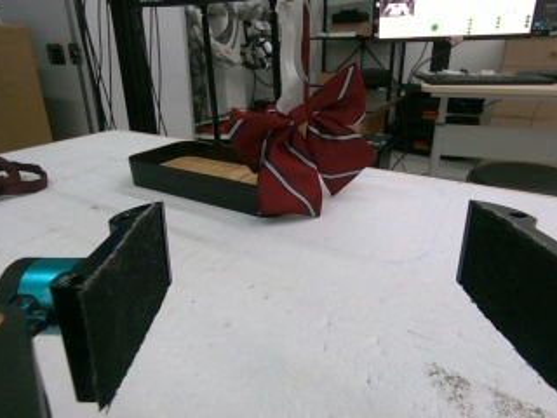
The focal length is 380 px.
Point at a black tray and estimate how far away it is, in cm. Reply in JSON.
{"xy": [227, 194], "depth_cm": 35.2}
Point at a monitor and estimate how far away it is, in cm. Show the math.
Position in the image: (409, 20)
Endpoints: (375, 20), (531, 20)
Size in the image = 531 - 375 = 156 px
Physical size: about 58.3 cm
Depth = focal length * physical size / size in the image = 380 * 58.3 / 156 = 142.0 cm
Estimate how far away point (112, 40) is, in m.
1.398
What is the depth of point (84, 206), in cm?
37.1
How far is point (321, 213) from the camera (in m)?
0.341
